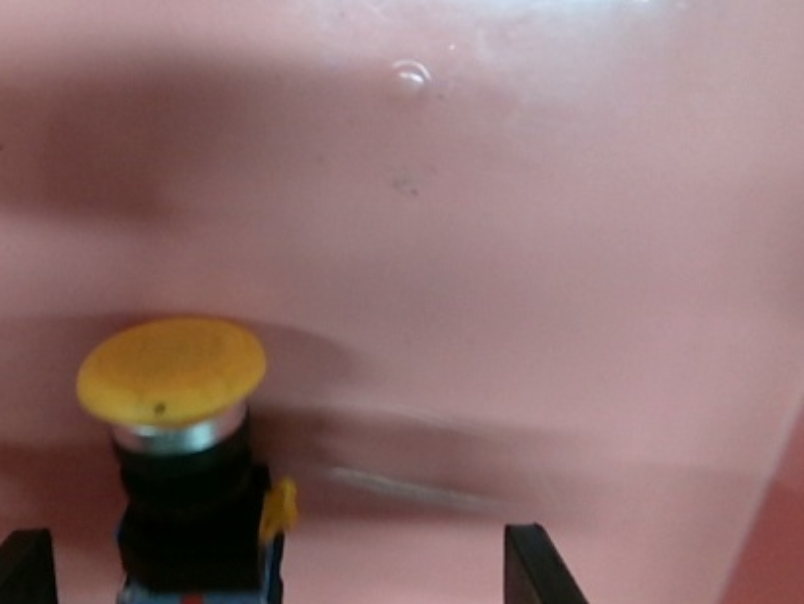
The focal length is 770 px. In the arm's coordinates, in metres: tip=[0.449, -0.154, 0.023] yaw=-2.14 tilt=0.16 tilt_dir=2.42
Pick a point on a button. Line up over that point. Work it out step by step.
Button: pixel (181, 486)
Where the gripper would land: (288, 511)
Error right in the picture ~ -0.021 m
Error up in the picture ~ 0.016 m
Picture right, in the arm's axes = (cos(yaw), sin(yaw)) = (cos(-2.14), sin(-2.14)) = (-0.539, -0.842)
Picture up, in the arm's axes = (-sin(yaw), cos(yaw)) = (0.842, -0.539)
Move = error right * picture right + error up * picture up = -0.021 * (-0.539, -0.842) + 0.016 * (0.842, -0.539) = (0.025, 0.009) m
Goal = tip + move = (0.449, -0.154) + (0.025, 0.009) = (0.474, -0.145) m
Distance to move = sqrt(0.025**2 + 0.009**2) = 0.027 m
Lined up before moving (within 0.02 m)? 0.027 >= 0.02, so no
